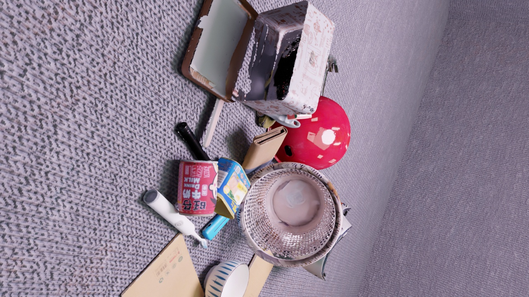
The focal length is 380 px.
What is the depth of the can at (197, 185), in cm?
65.1
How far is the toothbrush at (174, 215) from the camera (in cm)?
68.5
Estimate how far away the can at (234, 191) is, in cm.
75.7
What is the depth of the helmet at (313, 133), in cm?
95.4
